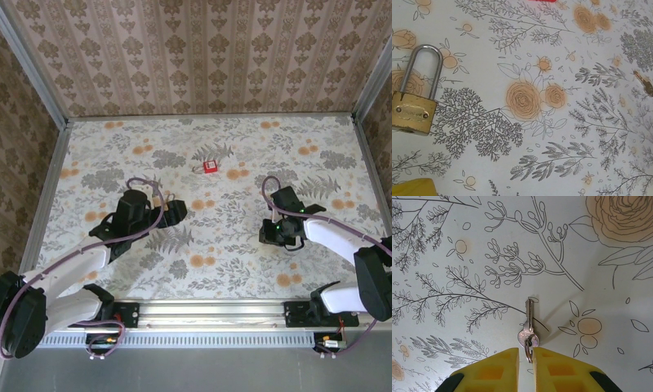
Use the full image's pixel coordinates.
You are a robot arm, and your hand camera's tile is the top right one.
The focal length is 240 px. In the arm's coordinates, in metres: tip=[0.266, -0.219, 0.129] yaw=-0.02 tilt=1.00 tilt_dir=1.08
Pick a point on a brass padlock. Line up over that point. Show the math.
Brass padlock: at (411, 103)
Spot straight below the gripper: (461, 193)
Offset right in the picture ≈ -0.047 m
Offset up in the picture ≈ 0.060 m
Picture right, in the arm's axes = (cos(yaw), sin(yaw)) = (cos(-0.02), sin(-0.02)) = (1.000, -0.020)
Picture up, in the arm's axes = (-sin(yaw), cos(yaw)) = (0.020, 1.000)
Move = offset right · picture right + offset up · picture up = -0.047 · (1.000, -0.020) + 0.060 · (0.020, 1.000) = (-0.046, 0.061) m
Target = tip + move = (0.266, -0.219) + (-0.046, 0.061) = (0.220, -0.158) m
Distance to move = √((-0.046)² + 0.061²) = 0.076 m
Lined up to begin with (within 0.02 m)? 0.076 ≥ 0.02, so no
